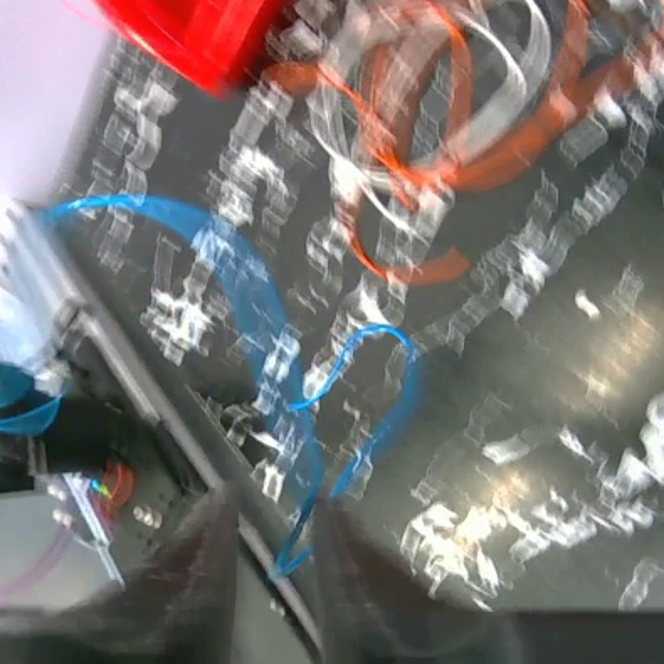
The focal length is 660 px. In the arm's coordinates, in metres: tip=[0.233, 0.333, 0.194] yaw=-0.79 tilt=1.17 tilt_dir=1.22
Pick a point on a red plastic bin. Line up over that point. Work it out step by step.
Red plastic bin: pixel (210, 41)
Going straight down, the gripper lands at: (582, 491)
Gap right in the image ≈ -0.187 m
Gap up in the image ≈ 0.276 m
Image right, in the arm's axes = (cos(yaw), sin(yaw)) = (cos(-0.79), sin(-0.79)) = (0.704, -0.710)
Image up, in the arm's axes = (-sin(yaw), cos(yaw)) = (0.710, 0.704)
Move = gap right · image right + gap up · image up = -0.187 · (0.704, -0.710) + 0.276 · (0.710, 0.704) = (0.064, 0.327) m
Goal = tip + move = (0.233, 0.333) + (0.064, 0.327) = (0.297, 0.660) m
Distance to move = √(0.064² + 0.327²) = 0.333 m
Lined up before the move (within 0.02 m)? 0.333 ≥ 0.02, so no
